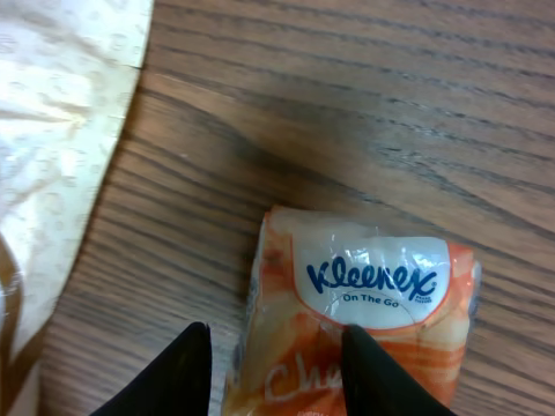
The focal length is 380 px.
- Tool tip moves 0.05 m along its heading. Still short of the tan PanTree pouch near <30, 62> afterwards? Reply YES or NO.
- NO
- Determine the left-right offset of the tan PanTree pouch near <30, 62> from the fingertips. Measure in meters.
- left: 0.067 m
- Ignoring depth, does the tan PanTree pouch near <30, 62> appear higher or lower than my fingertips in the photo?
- higher
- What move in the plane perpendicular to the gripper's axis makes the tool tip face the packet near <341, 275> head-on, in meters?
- right: 0.014 m / up: 0.021 m
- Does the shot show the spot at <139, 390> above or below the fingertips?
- below
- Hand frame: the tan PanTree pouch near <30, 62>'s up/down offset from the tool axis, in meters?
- up: 0.065 m
